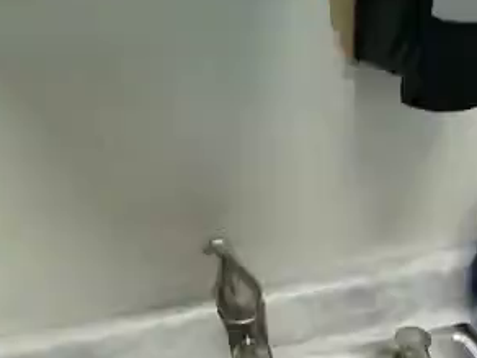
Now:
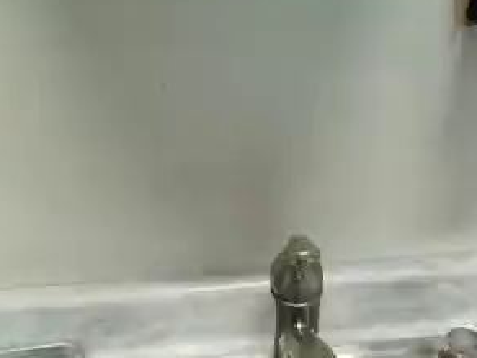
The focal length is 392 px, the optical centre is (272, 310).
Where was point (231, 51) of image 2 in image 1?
[154, 108]
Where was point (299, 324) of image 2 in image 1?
[248, 340]
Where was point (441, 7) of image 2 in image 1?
[330, 52]
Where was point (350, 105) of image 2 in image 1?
[268, 141]
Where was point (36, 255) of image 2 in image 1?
[5, 306]
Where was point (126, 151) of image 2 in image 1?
[75, 203]
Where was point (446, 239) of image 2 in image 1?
[384, 248]
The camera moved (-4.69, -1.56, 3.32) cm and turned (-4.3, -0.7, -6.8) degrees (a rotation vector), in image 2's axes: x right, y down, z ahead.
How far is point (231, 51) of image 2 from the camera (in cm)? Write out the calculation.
Same point in image 1: (154, 108)
Lens distortion: small
With the camera's turn undone = (154, 108) rotated by (4.3, 0.7, 6.8) degrees = (182, 57)
Parallax in x = 182 - 231 = -49 px
Pixels from centre = 182 - 272 = -90 px
Depth = (focal length * move right - pixels from centre * move ahead) / parallax = (392 * (-4.69) - (-90) * 3.32) / (-49) = (-1838.48 - (-298.8)) / (-49) = -1539.68 / (-49) = 31.4 cm
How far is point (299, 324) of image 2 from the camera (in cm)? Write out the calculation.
Same point in image 1: (248, 340)
Lens distortion: small
With the camera's turn undone = (248, 340) rotated by (4.3, 0.7, 6.8) degrees = (251, 308)
Parallax in x = 251 - 299 = -48 px
Pixels from centre = 251 - 272 = -21 px
Depth = (focal length * move right - pixels from centre * move ahead) / parallax = (392 * (-4.69) - (-21) * 3.32) / (-48) = (-1838.48 - (-69.72)) / (-48) = -1768.76 / (-48) = 36.8 cm
